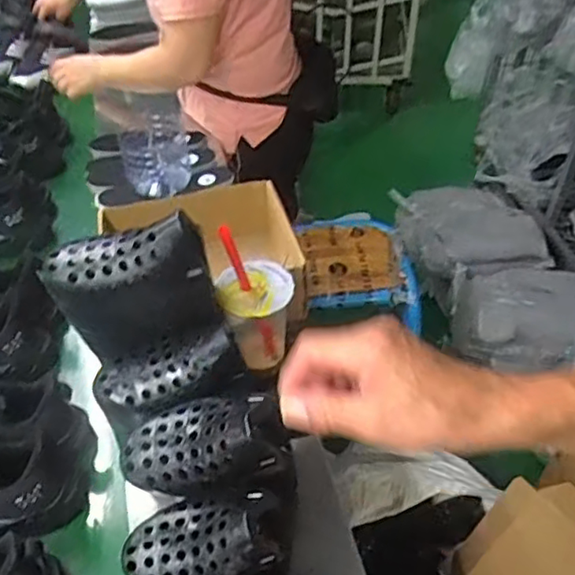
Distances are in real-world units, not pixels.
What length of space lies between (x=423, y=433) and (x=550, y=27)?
5.372ft

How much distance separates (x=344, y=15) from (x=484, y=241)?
1.095 meters

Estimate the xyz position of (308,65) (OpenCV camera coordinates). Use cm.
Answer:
(4.0, -44.6, 133.8)

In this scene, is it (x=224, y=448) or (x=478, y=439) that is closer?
(x=478, y=439)

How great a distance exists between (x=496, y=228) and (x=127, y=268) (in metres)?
1.400

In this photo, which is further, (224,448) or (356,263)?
(356,263)

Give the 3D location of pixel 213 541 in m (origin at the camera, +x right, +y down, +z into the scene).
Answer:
(-0.058, 0.199, 0.467)

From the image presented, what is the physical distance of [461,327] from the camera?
151.9 cm

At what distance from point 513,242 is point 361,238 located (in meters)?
0.664

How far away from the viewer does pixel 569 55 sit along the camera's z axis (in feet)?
5.193

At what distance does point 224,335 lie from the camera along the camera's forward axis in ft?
1.918

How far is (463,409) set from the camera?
0.370m

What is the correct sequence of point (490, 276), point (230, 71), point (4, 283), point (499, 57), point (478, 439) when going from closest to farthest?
point (478, 439) < point (4, 283) < point (230, 71) < point (490, 276) < point (499, 57)

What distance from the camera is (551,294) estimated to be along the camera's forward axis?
5.046 feet

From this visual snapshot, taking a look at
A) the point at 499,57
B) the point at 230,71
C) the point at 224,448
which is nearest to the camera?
the point at 224,448

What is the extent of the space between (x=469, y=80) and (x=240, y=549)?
1887 mm

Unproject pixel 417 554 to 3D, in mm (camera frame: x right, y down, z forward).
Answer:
(245, 503, 1139)

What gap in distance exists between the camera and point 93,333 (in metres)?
0.653

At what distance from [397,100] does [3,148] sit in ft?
6.067

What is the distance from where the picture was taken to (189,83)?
1.186 metres

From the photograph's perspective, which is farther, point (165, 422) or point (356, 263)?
point (356, 263)

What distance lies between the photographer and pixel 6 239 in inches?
39.88

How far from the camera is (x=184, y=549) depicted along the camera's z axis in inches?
18.77
